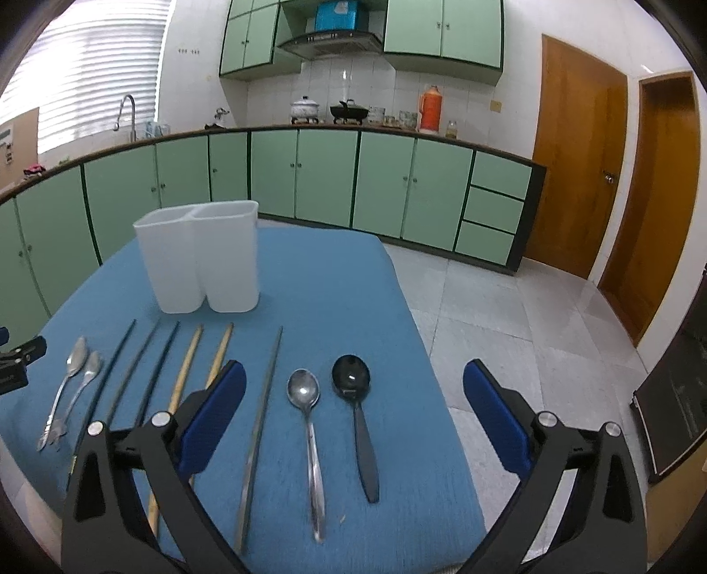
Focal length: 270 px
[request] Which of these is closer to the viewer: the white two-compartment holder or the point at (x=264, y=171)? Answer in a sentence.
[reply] Pretty sure it's the white two-compartment holder.
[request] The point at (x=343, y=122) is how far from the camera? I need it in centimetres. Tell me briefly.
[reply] Around 178 cm.
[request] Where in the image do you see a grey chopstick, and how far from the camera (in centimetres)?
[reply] (x=258, y=424), 19 cm
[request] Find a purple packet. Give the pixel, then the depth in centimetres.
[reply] I don't see a purple packet.
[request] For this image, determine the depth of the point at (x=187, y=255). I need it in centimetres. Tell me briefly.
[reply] 27 cm.
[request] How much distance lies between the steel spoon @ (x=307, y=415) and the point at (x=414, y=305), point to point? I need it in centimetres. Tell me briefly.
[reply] About 112 cm apart.
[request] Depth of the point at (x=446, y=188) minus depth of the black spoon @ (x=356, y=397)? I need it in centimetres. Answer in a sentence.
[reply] It's 131 cm deeper.
